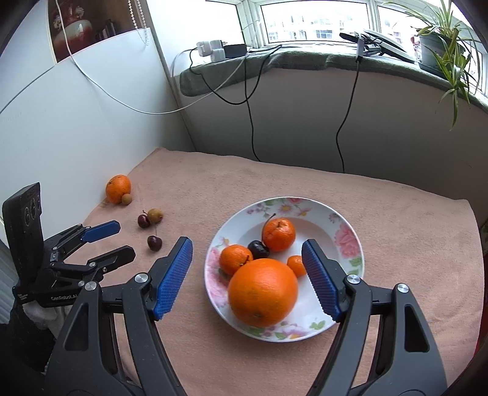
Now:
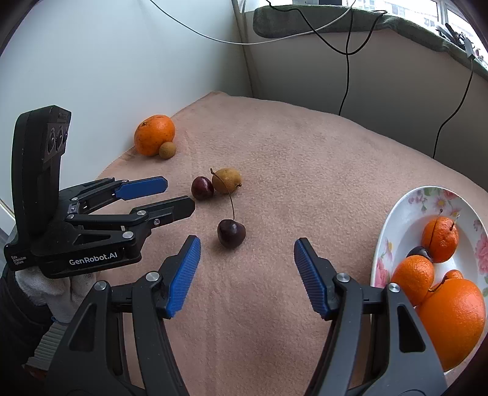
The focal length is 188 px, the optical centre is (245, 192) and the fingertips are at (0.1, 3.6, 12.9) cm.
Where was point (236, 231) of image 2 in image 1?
[156, 241]
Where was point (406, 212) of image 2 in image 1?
[246, 219]
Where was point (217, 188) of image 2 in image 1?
[149, 220]
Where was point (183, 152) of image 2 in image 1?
[135, 199]
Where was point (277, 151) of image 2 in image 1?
[184, 193]
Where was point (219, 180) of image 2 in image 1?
[150, 216]
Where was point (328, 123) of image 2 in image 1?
[222, 165]
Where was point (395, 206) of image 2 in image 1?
[232, 216]
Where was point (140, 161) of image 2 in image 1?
[111, 207]
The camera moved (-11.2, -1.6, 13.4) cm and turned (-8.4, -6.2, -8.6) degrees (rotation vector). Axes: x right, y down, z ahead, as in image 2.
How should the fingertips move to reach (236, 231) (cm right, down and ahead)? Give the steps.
Match in image 1: (156, 241)
Lens distortion: too large to triangulate
Depth by eye ≈ 15.0 cm
Right of the camera = (x − centre x) × depth / focal length = (236 − 245) × 15.0 / 188 = -0.7 cm
Down from the camera = (y − centre y) × depth / focal length = (231 − 192) × 15.0 / 188 = 3.1 cm
Offset = (right, down, depth) − fingertips = (-0.7, 3.1, 15.0) − (0.1, 3.6, 12.9) = (-0.8, -0.5, 2.1) cm
Would closing now pinch that exact spot? no
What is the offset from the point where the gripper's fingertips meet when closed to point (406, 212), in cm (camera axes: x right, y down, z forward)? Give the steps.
Match in image 1: (246, 219)
Lens distortion: too large to triangulate
Depth by eye ≈ 11.5 cm
Right of the camera ≈ 13.7 cm
Down from the camera ≈ 1.6 cm
Offset = (right, down, depth) − fingertips = (13.7, 1.6, 11.5) − (0.1, 3.6, 12.9) = (13.6, -2.0, -1.4) cm
Would closing now pinch that exact spot? no
